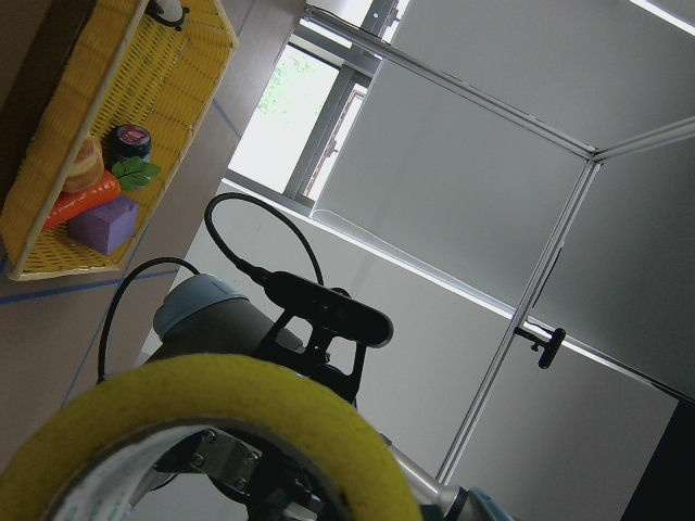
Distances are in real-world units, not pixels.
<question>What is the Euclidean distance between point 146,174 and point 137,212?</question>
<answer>The direct distance between point 146,174 and point 137,212 works out to 9.8 centimetres.</answer>
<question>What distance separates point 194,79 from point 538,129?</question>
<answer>The direct distance between point 194,79 and point 538,129 works out to 101.2 centimetres.</answer>
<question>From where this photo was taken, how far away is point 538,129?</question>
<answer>Measured from the camera, point 538,129 is 140.9 centimetres away.</answer>
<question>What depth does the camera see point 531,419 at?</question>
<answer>Along the camera's viewing axis, point 531,419 is 263.3 centimetres out.</answer>
